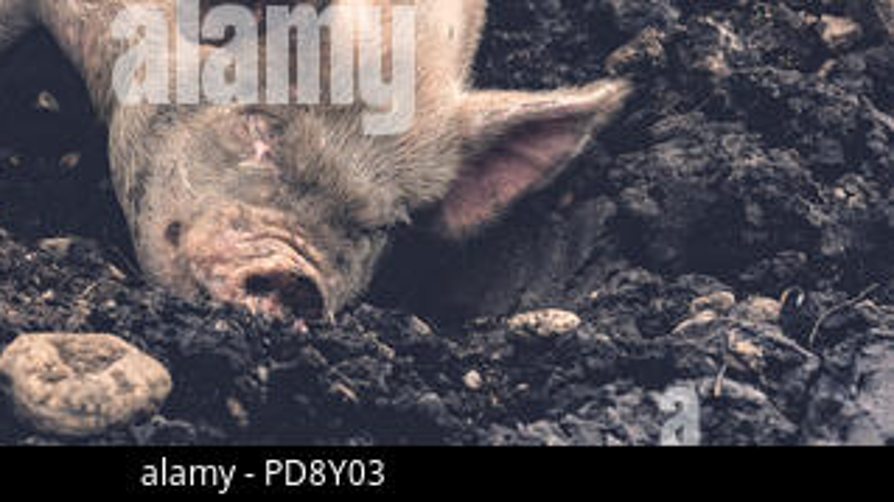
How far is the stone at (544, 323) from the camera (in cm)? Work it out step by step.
Edges: (506, 322), (581, 322)
Real size ≈ 19.3 cm
Apparent size = 581 - 506 = 75 px
Focal length ≈ 1620 px
Depth = focal length * real size / apparent size = 1620 * 19.3 / 75 = 416.9 cm
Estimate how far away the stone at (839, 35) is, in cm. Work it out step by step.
Edges: (816, 32), (862, 32)
Real size ≈ 13.7 cm
Apparent size = 862 - 816 = 46 px
Depth = focal length * real size / apparent size = 1620 * 13.7 / 46 = 482.5 cm
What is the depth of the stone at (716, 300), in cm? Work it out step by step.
Edges: (691, 301), (736, 301)
Real size ≈ 11.7 cm
Apparent size = 736 - 691 = 45 px
Depth = focal length * real size / apparent size = 1620 * 11.7 / 45 = 421.2 cm
